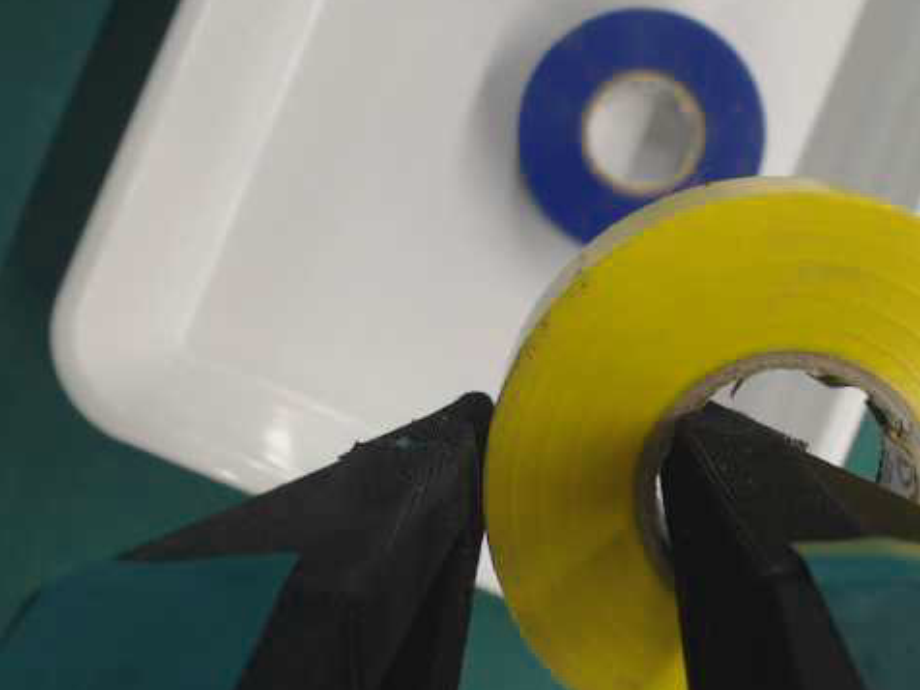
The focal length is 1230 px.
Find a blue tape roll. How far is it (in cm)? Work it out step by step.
Position in the image: (613, 43)
Edge pixels: (520, 157), (744, 67)
Size in pixels = √((744 − 520)² + (157 − 67)²) = 241 px
Real size ≈ 7.3 cm
Distance from the camera = focal length × real size ÷ size in pixels = 1230 × 7.3 ÷ 241 = 37.3 cm
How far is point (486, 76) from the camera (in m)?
0.39
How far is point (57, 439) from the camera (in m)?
0.39
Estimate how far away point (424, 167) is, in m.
0.39
